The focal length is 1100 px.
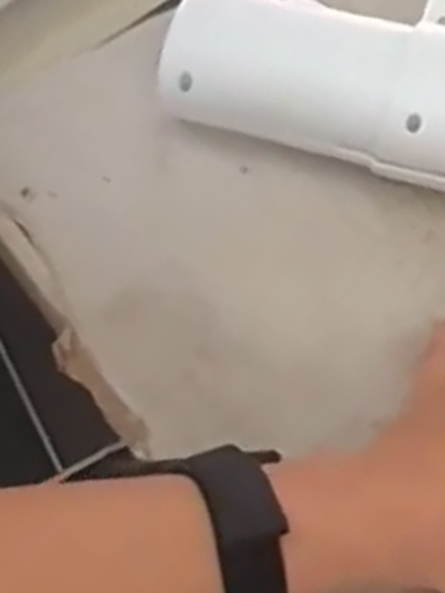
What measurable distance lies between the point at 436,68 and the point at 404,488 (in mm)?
183

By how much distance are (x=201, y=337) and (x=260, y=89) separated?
119 mm

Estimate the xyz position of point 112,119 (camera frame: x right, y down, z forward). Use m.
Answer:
(-0.055, -0.088, 0.543)

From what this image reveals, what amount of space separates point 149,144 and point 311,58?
97 mm

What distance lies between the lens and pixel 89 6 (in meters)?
0.56

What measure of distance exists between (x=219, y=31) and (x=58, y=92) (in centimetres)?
9.8

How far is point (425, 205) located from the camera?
539 mm

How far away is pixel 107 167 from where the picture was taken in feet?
1.76

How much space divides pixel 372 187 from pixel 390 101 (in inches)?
2.58

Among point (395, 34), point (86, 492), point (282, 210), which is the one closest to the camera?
point (86, 492)

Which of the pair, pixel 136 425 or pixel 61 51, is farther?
pixel 61 51

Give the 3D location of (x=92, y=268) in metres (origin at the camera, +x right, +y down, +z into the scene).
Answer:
(-0.062, -0.014, 0.527)

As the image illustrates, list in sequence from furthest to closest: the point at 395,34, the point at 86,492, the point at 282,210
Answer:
the point at 282,210
the point at 395,34
the point at 86,492

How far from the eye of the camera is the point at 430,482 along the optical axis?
1.394 ft

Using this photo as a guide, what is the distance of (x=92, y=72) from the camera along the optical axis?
0.56m

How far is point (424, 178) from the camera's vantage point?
0.50 meters

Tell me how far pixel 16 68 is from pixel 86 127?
0.05 m

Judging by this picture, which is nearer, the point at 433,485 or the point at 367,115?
the point at 433,485

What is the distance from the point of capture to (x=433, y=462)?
1.416ft

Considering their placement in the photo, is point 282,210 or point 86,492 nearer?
point 86,492

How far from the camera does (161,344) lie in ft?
1.70

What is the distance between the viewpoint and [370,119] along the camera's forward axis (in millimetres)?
489

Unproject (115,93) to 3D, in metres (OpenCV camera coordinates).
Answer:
(-0.054, -0.102, 0.550)
